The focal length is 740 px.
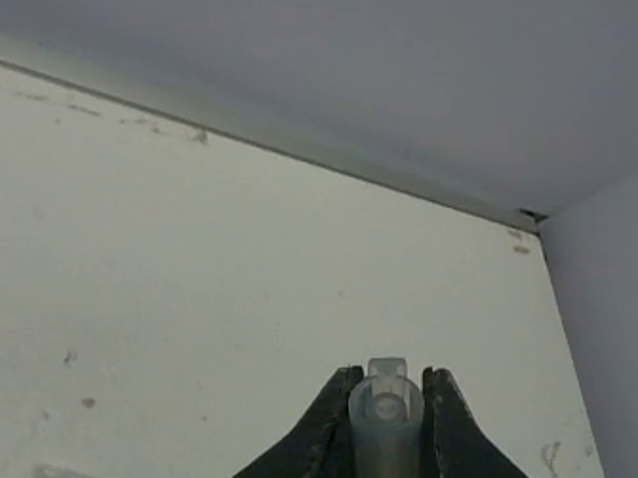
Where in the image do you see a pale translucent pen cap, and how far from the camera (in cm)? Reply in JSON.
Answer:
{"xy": [383, 454], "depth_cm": 12.1}

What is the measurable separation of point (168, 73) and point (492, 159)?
13.49 inches

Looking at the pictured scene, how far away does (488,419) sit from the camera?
2.117 ft

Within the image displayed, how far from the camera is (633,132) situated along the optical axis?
744 mm

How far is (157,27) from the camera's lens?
1.769ft

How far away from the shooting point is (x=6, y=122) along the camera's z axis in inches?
18.73

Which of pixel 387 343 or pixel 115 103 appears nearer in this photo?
pixel 115 103

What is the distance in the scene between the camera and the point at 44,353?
42.7 cm

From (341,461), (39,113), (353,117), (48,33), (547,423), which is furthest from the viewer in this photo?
(547,423)

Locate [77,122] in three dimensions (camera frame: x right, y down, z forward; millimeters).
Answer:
(-152, -74, 508)

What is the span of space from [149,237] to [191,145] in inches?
3.55

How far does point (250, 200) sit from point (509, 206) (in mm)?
389

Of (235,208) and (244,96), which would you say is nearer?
(235,208)

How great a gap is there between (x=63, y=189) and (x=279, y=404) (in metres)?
0.19

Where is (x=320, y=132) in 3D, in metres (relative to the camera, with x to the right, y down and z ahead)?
(0.004, -0.094, 0.667)

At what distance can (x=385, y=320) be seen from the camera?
61.6 centimetres

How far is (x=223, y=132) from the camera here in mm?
595

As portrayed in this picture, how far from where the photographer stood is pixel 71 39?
0.54 m
